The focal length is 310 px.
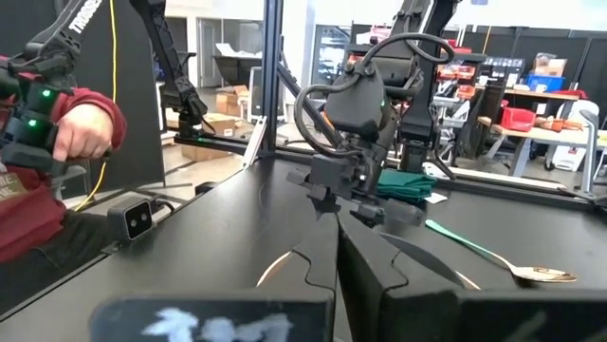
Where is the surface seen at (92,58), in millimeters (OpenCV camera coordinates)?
(-1441, -766, 2038)

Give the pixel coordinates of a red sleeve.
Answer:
[113, 110]

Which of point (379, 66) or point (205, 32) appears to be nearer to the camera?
point (379, 66)

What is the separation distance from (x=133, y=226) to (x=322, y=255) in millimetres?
400

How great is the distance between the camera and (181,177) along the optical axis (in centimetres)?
274.5

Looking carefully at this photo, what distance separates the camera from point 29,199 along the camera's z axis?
60.6cm

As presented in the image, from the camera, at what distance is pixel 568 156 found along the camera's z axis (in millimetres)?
3483

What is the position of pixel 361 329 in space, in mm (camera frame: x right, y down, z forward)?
(14, 37, 72)

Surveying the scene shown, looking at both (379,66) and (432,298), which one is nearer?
(432,298)

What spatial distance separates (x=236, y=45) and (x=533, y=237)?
4.950 meters

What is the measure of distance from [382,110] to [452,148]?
81.21 inches

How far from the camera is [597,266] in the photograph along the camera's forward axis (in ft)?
1.397

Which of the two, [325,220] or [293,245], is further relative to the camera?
[293,245]

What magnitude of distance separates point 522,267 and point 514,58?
418.5 centimetres

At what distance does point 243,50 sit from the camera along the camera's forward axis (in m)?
4.743

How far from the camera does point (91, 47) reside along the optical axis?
6.623 feet

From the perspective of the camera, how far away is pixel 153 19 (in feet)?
2.237

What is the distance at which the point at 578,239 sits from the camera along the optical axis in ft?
1.624
